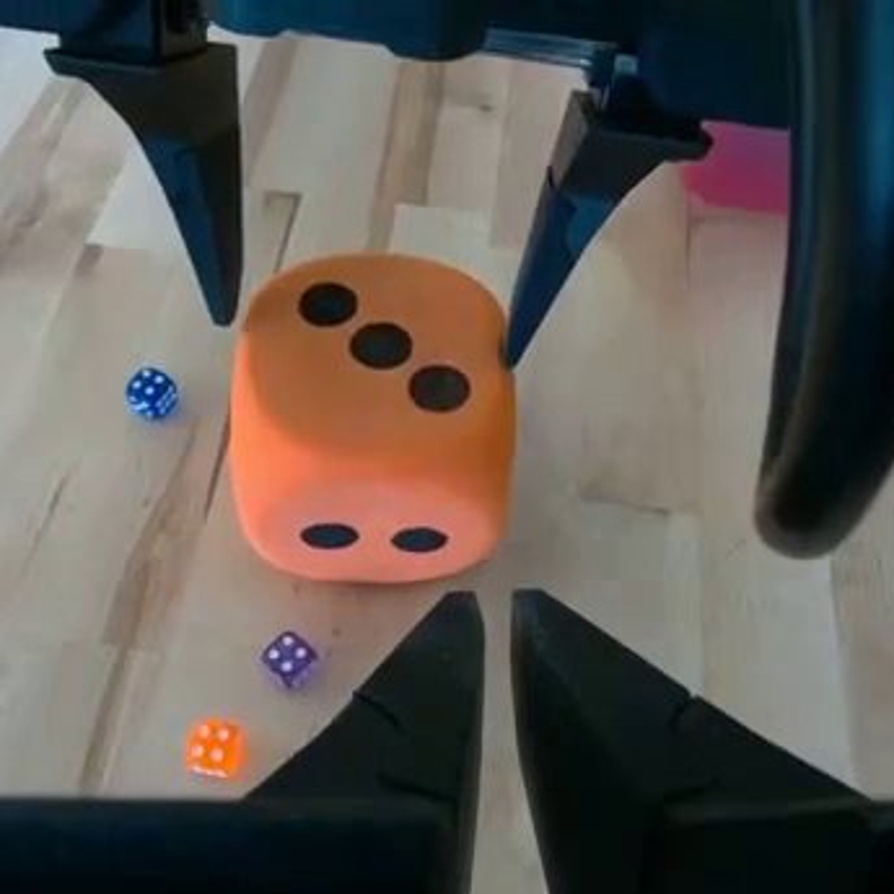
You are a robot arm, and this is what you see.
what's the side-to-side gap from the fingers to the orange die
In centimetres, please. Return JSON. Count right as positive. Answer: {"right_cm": -2.7}
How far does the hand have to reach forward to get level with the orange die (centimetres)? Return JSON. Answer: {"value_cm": 11.5}
